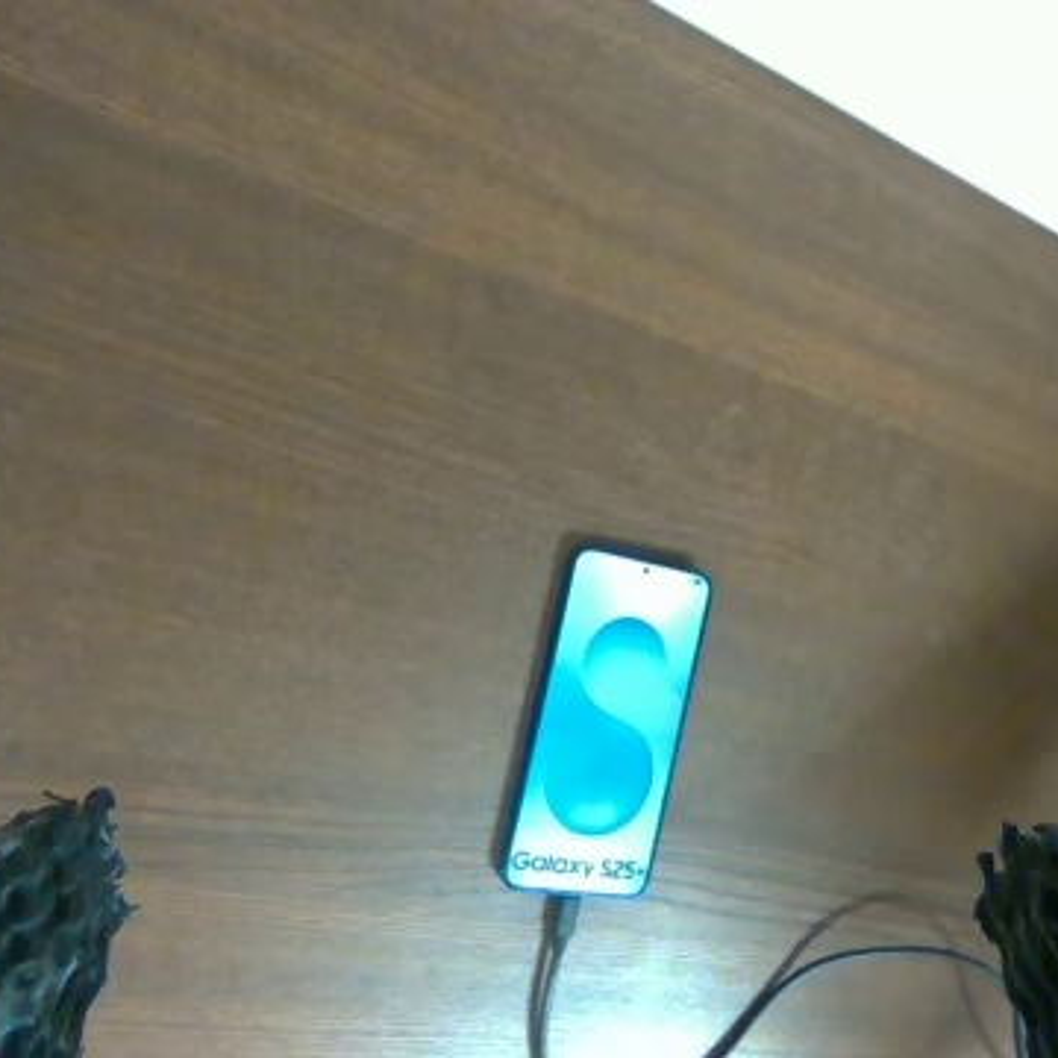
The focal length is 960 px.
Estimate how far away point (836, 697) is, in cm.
51.1
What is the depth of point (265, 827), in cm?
38.9
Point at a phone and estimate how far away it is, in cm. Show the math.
Pixel: (633, 615)
Opposite edges: (570, 890), (643, 560)
Apparent span = √((643 - 570)² + (890 - 560)²) = 338 px
True span ≈ 15.6 cm
Depth = focal length · true span / apparent span = 960 · 15.6 / 338 = 44.3 cm
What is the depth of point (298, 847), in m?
0.395
